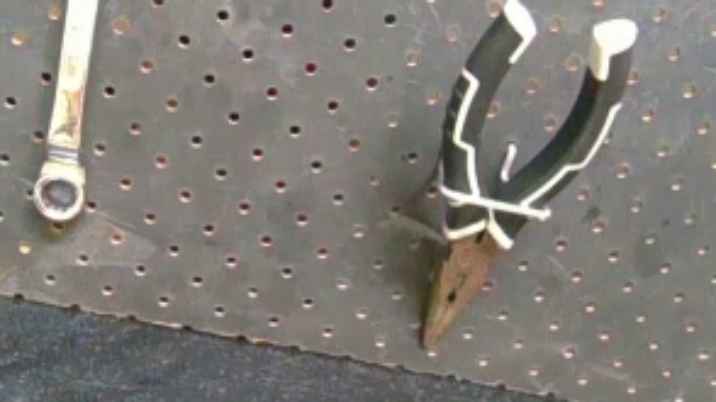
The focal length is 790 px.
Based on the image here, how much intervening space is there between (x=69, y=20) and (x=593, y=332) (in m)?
0.277

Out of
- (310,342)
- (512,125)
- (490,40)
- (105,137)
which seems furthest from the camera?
(310,342)

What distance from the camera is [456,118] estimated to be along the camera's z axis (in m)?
0.298

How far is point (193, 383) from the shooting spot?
0.333m

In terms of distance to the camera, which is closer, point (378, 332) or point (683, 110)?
point (683, 110)

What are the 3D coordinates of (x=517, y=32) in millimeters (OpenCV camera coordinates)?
(52, -56, 277)

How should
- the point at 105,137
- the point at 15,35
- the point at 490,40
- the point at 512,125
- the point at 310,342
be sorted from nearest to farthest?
1. the point at 490,40
2. the point at 15,35
3. the point at 105,137
4. the point at 512,125
5. the point at 310,342

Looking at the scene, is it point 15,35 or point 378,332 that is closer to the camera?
point 15,35

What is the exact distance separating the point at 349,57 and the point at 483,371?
17.0 centimetres

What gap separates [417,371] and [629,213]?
0.120 meters

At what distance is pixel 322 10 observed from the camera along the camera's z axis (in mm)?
317

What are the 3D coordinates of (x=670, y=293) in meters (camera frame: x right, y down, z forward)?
(0.143, 0.044, 0.389)

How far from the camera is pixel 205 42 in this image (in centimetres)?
31.5

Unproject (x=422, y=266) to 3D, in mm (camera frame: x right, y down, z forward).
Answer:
(28, 30, 368)

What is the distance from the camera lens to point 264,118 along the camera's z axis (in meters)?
0.331

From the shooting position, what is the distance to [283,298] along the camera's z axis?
0.365 m

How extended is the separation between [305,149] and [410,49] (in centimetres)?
5.9

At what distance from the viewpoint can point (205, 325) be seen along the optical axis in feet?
1.198

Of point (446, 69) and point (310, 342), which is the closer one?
point (446, 69)

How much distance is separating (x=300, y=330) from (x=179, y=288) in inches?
2.42

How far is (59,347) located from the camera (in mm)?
325

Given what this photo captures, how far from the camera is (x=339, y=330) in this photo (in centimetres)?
37.6

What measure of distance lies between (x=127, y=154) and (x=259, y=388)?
0.385 feet
